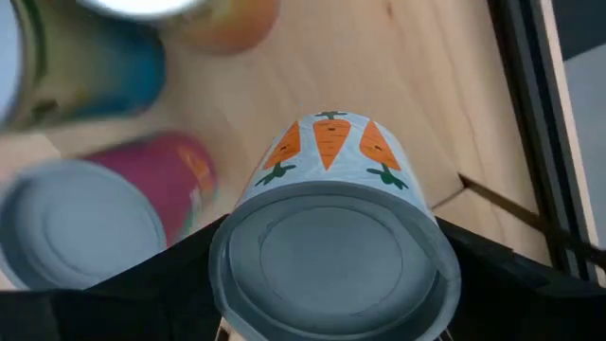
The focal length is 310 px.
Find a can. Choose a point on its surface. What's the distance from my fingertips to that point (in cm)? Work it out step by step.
Where the fingertips would meet: pixel (330, 225), depth ~ 10.9 cm
Can: pixel (333, 264), depth ~ 8.2 cm
Forward = object depth - fingertip depth = 8.2 - 10.9 = -2.7 cm
Right of the fingertips ~ -0.2 cm
Down from the fingertips ~ 0.6 cm
Straight-line distance = sqrt(forward**2 + right**2 + down**2) = sqrt((-2.7)**2 + (-0.2)**2 + 0.6**2) = 2.8 cm
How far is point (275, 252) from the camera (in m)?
0.082
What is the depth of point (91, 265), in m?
0.121
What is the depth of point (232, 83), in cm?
22.2
